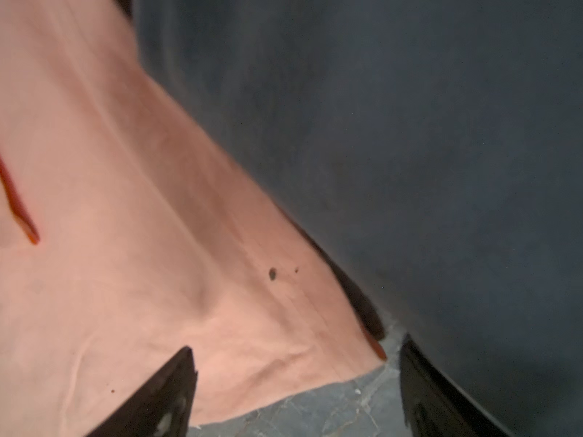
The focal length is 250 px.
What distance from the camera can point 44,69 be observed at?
0.086m

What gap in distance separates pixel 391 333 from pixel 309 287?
3.5 centimetres

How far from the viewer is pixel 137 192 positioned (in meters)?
0.095

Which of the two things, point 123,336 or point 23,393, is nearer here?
point 123,336

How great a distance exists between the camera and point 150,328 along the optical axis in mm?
123

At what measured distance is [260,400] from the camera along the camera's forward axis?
0.122 meters

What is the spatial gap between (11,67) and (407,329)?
0.155 meters

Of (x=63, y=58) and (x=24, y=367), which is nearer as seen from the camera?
(x=63, y=58)

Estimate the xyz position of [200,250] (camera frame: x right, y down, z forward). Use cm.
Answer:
(-3.6, 1.2, 9.8)

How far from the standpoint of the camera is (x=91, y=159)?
95mm

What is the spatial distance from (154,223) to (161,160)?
0.083ft

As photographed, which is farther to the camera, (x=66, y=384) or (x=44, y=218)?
(x=66, y=384)

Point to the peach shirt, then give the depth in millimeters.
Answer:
[116,264], 112 millimeters

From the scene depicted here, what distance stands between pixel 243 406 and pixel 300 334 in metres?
0.061

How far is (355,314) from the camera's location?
0.090 metres

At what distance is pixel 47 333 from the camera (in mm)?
146

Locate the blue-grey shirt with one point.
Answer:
(457, 152)

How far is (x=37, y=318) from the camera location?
0.142 meters

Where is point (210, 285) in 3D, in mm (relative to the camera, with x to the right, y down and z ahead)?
(-33, 26, 103)
